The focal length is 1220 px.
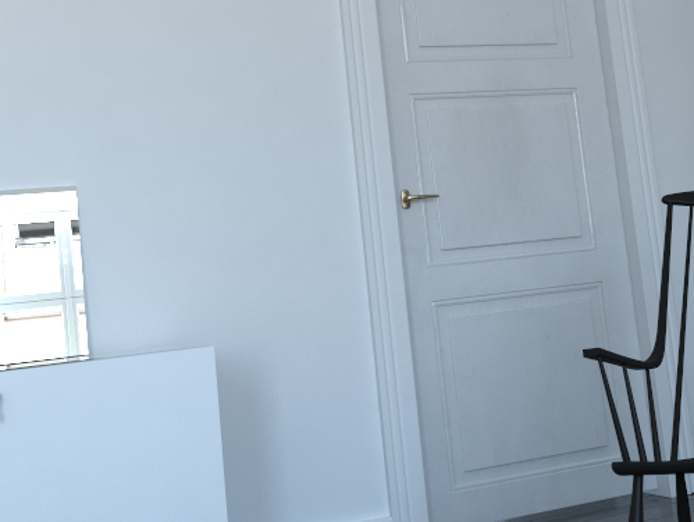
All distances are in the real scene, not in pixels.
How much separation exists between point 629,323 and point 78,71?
83.8 inches

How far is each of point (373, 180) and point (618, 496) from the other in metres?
1.43

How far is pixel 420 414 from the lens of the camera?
418cm

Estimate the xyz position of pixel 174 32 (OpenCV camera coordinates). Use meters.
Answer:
(-0.55, -0.73, 3.93)

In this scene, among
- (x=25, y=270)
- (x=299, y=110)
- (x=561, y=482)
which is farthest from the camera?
(x=561, y=482)

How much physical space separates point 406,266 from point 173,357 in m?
1.13

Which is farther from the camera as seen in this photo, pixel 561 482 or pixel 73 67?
pixel 561 482

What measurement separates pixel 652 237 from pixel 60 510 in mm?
2302

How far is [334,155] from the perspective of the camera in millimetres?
4083

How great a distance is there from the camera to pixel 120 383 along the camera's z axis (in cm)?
326

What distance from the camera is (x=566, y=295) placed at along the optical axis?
4.41 m

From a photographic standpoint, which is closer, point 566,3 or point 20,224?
point 20,224

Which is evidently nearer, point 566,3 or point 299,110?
point 299,110

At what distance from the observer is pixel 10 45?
12.3 feet

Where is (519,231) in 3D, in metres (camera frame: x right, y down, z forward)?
(0.61, -0.10, 4.35)

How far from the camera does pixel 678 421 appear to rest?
10.1 feet

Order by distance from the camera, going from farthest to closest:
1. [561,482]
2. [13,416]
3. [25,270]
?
[561,482], [25,270], [13,416]

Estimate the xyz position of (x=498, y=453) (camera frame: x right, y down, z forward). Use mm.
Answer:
(519, 646, 4268)

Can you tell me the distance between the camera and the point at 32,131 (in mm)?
3769

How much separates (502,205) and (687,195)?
3.43ft

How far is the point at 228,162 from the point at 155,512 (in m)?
1.17

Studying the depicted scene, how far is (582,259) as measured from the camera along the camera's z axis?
443cm

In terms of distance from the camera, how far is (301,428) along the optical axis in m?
3.99
